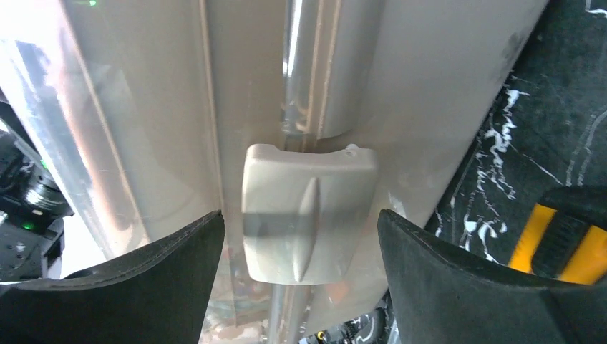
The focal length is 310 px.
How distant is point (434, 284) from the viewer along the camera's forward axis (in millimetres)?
84

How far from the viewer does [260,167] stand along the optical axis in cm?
11.9

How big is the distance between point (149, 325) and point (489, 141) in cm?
18.3

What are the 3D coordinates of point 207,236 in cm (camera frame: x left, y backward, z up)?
(3.8, -12.1, -2.4)

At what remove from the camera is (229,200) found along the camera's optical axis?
15.2 cm

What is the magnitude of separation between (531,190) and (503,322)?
0.127 m

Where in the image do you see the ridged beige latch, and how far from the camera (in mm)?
(307, 237), 139 mm

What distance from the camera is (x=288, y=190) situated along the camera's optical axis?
0.125 metres

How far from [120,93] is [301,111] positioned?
6.6 centimetres

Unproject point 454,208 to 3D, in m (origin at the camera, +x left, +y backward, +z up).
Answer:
(-0.101, -0.207, -0.022)

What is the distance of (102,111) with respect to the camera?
112 mm

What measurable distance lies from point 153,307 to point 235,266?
0.114m

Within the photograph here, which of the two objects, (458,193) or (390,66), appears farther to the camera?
(458,193)

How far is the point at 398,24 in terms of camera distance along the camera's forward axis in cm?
11.3

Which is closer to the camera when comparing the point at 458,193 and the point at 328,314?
the point at 458,193

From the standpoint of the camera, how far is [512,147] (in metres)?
0.162

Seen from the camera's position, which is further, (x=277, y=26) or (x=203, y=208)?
(x=203, y=208)

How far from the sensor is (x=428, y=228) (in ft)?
0.775
